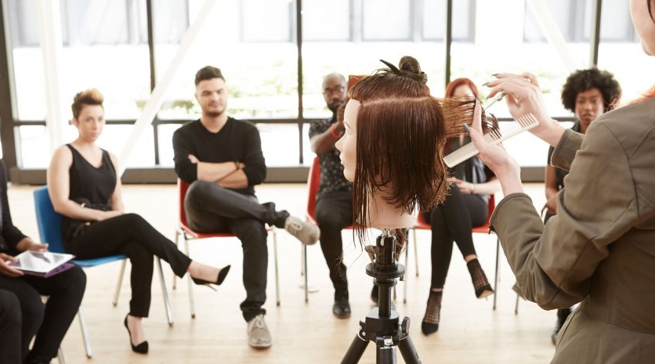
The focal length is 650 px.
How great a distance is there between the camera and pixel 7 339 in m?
2.35

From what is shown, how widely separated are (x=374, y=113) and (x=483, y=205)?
7.37 ft

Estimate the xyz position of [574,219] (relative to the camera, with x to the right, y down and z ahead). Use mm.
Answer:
(380, 58, 1002)

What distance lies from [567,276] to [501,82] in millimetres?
542

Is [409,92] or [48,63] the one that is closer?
[409,92]

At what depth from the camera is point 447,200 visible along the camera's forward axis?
3446 millimetres

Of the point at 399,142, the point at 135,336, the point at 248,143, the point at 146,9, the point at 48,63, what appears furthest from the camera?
the point at 146,9

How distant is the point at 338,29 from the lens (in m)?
6.85

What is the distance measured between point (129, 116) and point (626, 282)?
650 cm

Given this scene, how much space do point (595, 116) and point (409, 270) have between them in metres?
1.49

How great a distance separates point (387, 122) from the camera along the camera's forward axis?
1502mm

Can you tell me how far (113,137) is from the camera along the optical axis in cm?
698

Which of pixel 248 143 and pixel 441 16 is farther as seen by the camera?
pixel 441 16

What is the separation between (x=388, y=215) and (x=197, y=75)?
224 centimetres

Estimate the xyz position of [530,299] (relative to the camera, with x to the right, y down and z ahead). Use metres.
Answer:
(0.35, 0.20, 1.12)

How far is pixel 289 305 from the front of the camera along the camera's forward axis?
369cm

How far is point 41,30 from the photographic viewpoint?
522cm

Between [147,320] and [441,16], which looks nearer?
[147,320]

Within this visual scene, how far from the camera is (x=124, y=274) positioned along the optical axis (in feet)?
13.8

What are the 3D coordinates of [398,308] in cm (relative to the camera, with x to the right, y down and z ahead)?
(39, 70, 361)

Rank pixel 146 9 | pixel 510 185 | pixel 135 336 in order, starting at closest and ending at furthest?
pixel 510 185 < pixel 135 336 < pixel 146 9

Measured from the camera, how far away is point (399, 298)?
149 inches

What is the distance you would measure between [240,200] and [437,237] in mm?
1065
